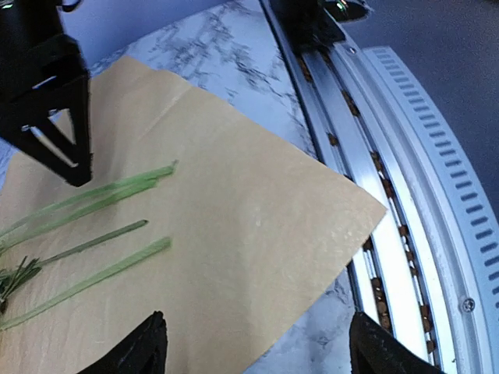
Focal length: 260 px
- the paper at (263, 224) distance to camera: 0.194 m
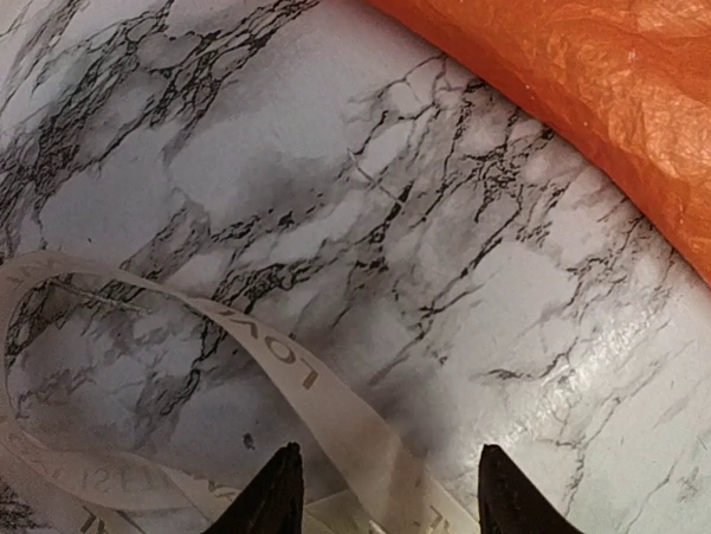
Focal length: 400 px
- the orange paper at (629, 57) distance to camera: 0.088 m
